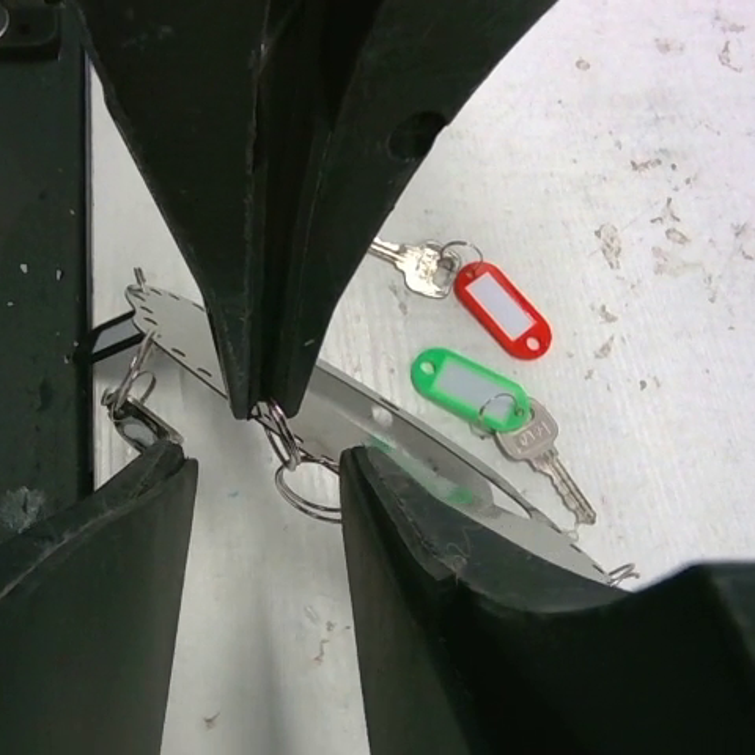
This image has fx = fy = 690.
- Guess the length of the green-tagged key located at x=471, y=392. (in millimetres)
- Along its longest axis, the green-tagged key located at x=471, y=392 measures 48 millimeters.
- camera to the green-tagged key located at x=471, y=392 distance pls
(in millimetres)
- In this image, the depth of the green-tagged key located at x=471, y=392 is roughly 271 millimeters.
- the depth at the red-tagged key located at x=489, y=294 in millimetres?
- The red-tagged key located at x=489, y=294 lies at roughly 288 millimeters from the camera.
